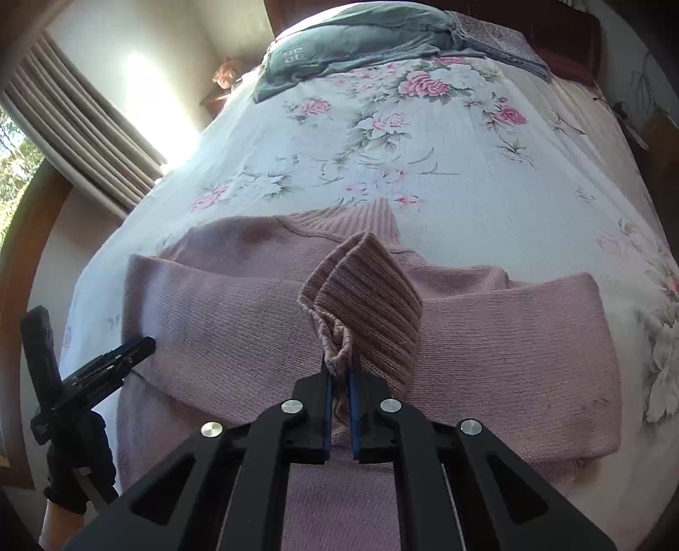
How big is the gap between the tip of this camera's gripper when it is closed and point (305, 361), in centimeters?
5.3

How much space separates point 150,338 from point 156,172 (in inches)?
42.96

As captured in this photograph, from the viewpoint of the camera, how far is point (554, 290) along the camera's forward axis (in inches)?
6.03

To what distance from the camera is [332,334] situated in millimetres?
118

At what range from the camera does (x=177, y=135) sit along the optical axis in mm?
1039

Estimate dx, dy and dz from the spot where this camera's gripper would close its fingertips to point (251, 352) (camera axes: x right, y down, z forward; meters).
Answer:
(-0.068, 0.013, 0.057)

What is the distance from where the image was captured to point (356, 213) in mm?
302

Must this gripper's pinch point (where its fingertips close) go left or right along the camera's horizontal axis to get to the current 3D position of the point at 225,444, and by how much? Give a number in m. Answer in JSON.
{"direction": "left", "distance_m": 0.033}

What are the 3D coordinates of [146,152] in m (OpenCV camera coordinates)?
(-0.872, -0.613, 0.812)

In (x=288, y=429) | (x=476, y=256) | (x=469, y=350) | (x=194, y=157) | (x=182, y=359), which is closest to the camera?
(x=288, y=429)

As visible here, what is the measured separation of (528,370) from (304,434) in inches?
6.12

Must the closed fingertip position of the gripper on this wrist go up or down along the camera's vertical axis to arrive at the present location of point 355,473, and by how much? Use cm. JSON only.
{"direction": "down", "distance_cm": 8.3}

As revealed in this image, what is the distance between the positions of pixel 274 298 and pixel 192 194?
1.516 feet

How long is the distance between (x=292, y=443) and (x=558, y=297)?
20.5 centimetres

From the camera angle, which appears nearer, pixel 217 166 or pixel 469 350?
pixel 469 350

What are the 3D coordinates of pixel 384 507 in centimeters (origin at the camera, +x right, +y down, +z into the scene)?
(2.9, 14.1, 12.1)

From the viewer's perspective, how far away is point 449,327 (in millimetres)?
171

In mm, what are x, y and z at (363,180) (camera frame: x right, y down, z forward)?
(42, -192, 435)

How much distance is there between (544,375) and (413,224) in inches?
10.51

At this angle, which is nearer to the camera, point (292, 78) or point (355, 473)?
point (355, 473)

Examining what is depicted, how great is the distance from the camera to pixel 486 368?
0.485ft

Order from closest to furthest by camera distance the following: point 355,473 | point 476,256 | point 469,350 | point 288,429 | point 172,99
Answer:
point 288,429 < point 355,473 < point 469,350 < point 476,256 < point 172,99

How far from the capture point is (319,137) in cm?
53.7

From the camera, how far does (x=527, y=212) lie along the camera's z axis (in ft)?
1.051

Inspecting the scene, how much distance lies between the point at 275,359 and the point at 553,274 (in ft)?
1.120

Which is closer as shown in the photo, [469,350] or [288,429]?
[288,429]

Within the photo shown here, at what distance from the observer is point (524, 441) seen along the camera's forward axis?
4.46 inches
